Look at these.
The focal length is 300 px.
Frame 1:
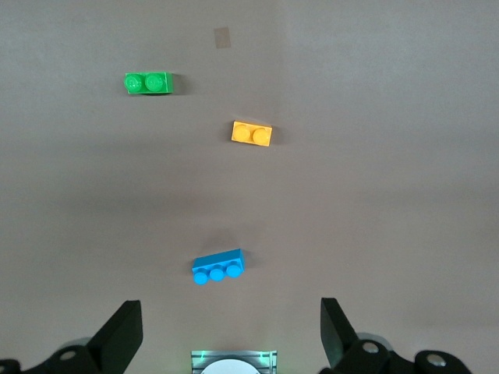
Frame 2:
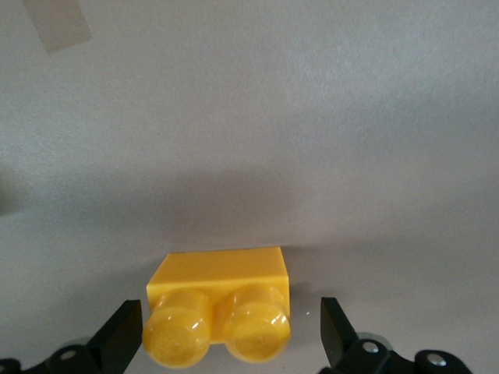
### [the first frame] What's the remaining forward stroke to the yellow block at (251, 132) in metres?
0.340 m

